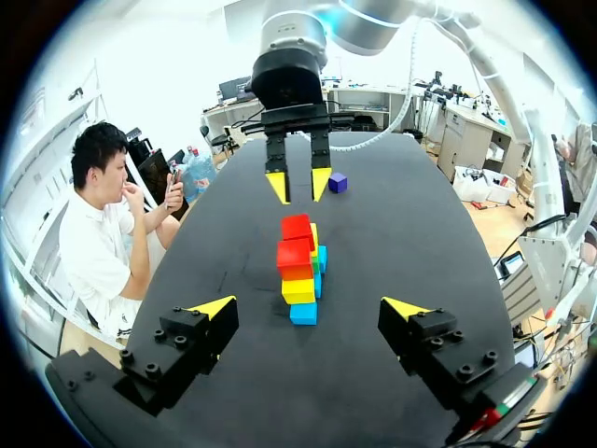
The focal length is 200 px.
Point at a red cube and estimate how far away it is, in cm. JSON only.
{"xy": [293, 260], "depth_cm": 17.7}
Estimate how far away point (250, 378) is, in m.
0.192
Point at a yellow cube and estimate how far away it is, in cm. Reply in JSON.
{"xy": [297, 291], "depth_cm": 18.5}
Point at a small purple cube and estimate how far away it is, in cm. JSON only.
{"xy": [339, 181], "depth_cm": 40.6}
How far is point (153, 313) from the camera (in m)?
0.256
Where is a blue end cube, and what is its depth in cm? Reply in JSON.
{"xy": [303, 313], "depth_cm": 22.5}
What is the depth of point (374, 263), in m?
0.297
